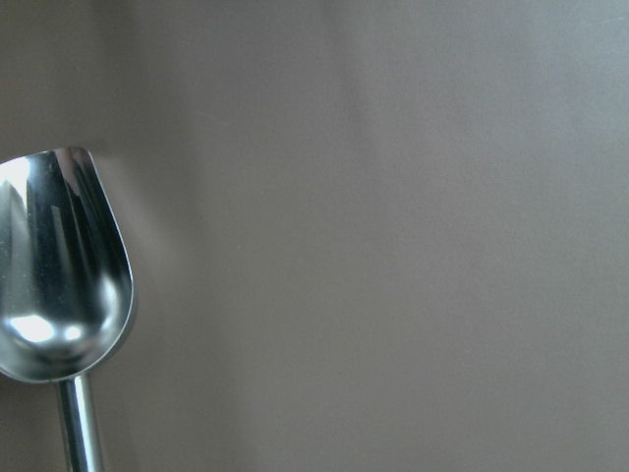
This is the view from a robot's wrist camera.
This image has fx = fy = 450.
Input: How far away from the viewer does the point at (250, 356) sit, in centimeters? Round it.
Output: It's 31 centimeters away.
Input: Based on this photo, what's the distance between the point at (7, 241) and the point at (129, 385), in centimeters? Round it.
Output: Roughly 12 centimeters in a straight line.
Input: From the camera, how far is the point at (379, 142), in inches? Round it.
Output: Roughly 12 inches from the viewpoint.
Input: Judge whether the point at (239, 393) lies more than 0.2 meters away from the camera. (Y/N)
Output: Y
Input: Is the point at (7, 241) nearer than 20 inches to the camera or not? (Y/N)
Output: Y
